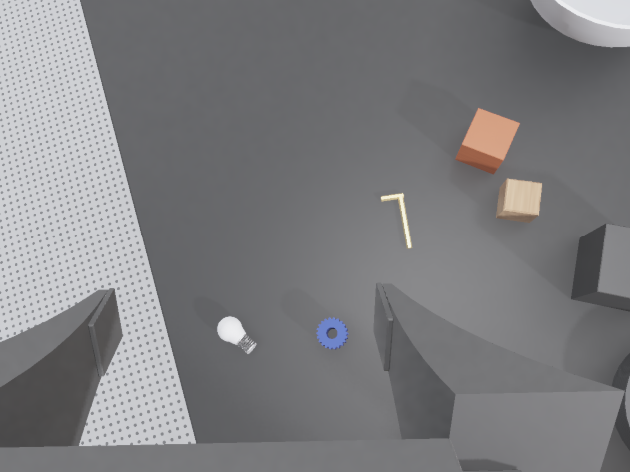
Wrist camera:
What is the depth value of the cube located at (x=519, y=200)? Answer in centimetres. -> 42.5 cm, roughly.
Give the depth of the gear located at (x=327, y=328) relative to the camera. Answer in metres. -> 0.421 m or so.
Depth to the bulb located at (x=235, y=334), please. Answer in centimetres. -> 43.1 cm, roughly.
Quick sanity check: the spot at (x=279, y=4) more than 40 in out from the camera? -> nope
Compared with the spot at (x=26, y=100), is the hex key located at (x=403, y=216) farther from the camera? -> nope
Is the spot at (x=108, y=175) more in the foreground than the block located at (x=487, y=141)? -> nope
